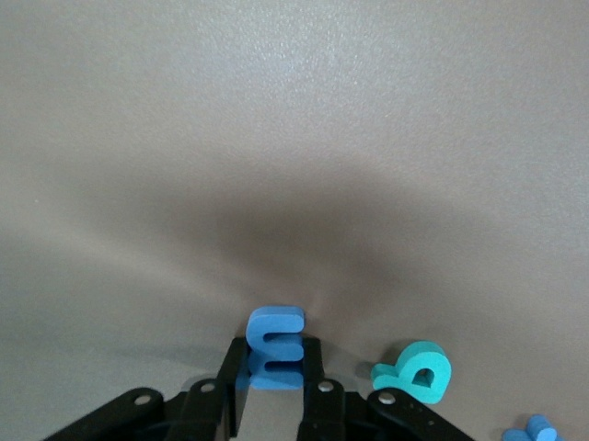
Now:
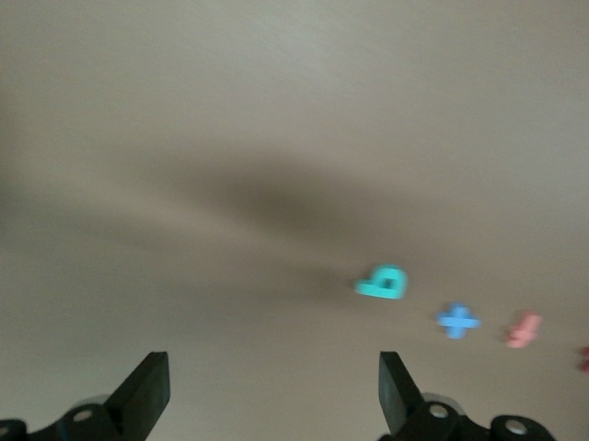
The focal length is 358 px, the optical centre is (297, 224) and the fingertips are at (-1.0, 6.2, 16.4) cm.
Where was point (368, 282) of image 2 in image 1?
[394, 373]
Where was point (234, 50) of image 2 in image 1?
out of view
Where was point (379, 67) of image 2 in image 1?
out of view
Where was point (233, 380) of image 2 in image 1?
out of view
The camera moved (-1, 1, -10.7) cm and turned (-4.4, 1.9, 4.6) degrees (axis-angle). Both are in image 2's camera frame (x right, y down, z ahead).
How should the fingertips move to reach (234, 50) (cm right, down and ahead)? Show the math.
In image 1: out of view, so can't triangulate
Depth ≈ 21.7 cm
Right of the camera ≈ -3.9 cm
Down from the camera ≈ -10.7 cm
From the fingertips = (right, down, depth) − fingertips = (-3.9, -10.7, 21.7) − (-1.0, 6.2, 16.4) = (-2.9, -16.9, 5.3) cm
Between the fingers? no
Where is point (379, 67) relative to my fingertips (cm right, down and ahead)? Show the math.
In image 1: out of view, so can't triangulate
Depth ≈ 22.5 cm
Right of the camera = (x − centre x) × depth ÷ focal length = (379 − 297) × 22.5 ÷ 358 = 5.2 cm
Down from the camera = (y − centre y) × depth ÷ focal length = (67 − 224) × 22.5 ÷ 358 = -9.9 cm
From the fingertips = (right, down, depth) − fingertips = (5.2, -9.9, 22.5) − (-1.0, 6.2, 16.4) = (6.2, -16.1, 6.1) cm
Between the fingers? no
